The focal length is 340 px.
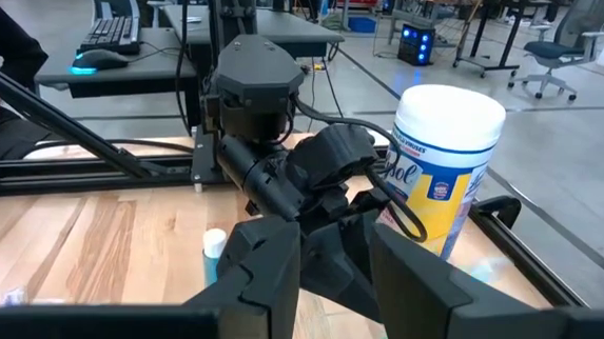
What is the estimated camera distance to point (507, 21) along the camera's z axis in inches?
206.90

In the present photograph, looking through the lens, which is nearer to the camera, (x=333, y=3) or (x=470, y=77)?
(x=470, y=77)

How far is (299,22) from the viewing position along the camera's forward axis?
115.3 cm

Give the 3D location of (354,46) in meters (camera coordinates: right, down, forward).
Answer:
(0.800, -1.865, 5.238)

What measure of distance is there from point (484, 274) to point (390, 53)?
16.913 feet

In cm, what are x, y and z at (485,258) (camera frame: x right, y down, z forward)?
(25.0, 12.1, 46.1)

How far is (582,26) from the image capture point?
11.810 feet

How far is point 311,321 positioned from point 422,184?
0.187 metres

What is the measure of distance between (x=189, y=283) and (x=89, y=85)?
64.2 cm

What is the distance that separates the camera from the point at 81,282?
0.385 meters

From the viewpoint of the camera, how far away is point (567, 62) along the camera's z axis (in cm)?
362.1

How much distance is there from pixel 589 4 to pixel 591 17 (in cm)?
12.9

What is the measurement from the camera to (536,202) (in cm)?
215.0

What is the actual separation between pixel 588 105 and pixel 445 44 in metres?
1.995

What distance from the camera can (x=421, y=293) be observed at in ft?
0.225

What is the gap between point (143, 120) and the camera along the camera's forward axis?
8.983ft

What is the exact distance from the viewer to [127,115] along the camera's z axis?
9.167 ft

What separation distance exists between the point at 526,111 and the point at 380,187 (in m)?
3.987

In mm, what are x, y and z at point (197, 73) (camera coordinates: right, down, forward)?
(-261, -241, 860)

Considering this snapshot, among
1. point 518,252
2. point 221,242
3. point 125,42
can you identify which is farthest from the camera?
point 125,42

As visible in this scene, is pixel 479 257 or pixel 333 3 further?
pixel 333 3

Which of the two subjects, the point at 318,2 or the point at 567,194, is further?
the point at 318,2

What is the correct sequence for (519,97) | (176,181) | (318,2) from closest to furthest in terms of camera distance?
(176,181) → (519,97) → (318,2)
